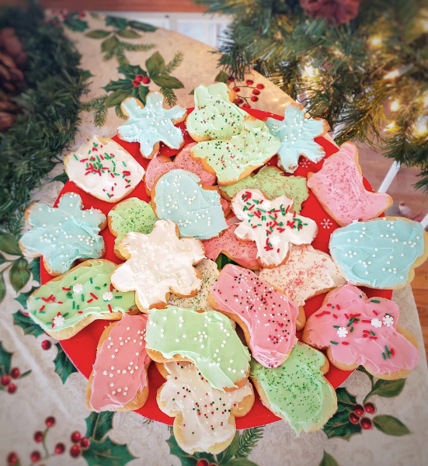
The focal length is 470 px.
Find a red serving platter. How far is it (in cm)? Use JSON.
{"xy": [93, 332], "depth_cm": 41.8}
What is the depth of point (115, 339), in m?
0.399
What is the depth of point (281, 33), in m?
0.291
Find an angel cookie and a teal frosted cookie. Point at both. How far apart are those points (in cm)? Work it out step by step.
Angel cookie: at (363, 333), depth ≈ 40.3 cm
Teal frosted cookie: at (63, 233), depth ≈ 42.4 cm
Gap in the image plane ≈ 27.7 cm
Depth gap = 42.4 − 40.3 = 2.1 cm
Distance = √(gap in the image plane² + depth gap²) = √(27.7² + 2.1²) = 27.8 cm
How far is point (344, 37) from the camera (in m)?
0.280
